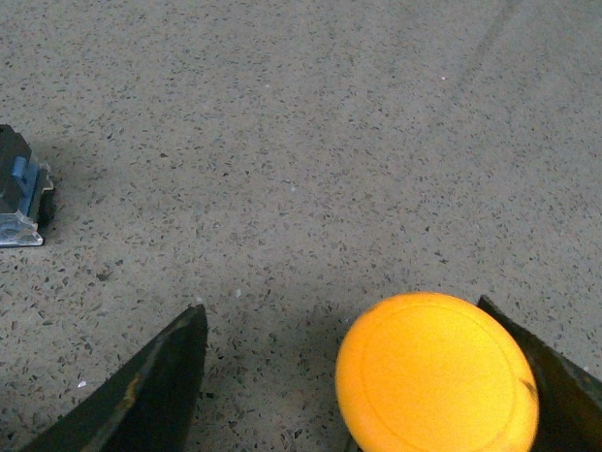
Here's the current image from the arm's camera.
**How far away does the yellow mushroom cap at column 437, row 377 sit from the point where this was shot?**
approx. 7.1 centimeters

**How far away does the speckled grey stone worktop at column 277, row 121 sit from the point where this was shot?**
approx. 20.8 centimeters

**How far away does the surface at column 139, row 151 sit from the point where this was shot?**
approx. 17.7 centimeters

**How far away does the surface at column 180, row 224 sit from the point where this was shot?**
approx. 16.1 centimeters

**How far away does the surface at column 364, row 122 sit from the point where this was shot?**
approx. 22.1 centimeters

**How far away does the surface at column 528, row 325 sit from the point where this was shot?**
approx. 16.7 centimeters

**Compared with the surface at column 520, row 190, is the surface at column 492, row 84 closer to the camera?**
no

